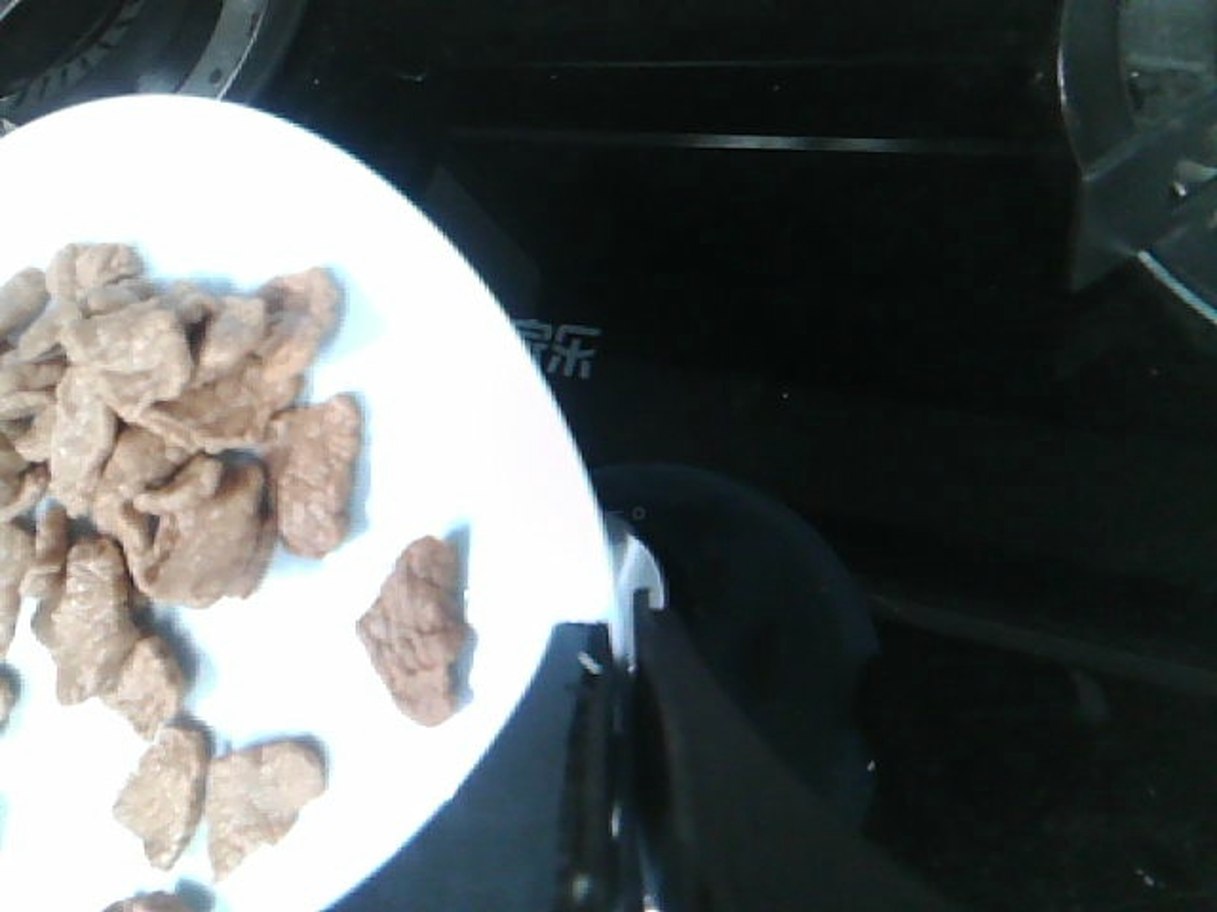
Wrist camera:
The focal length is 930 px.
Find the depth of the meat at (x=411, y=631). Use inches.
Around 5.4 inches.
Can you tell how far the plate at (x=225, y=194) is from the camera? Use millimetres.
Roughly 137 millimetres.
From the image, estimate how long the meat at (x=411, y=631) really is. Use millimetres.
25 millimetres end to end.
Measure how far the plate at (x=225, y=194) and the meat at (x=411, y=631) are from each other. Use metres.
~0.069 metres
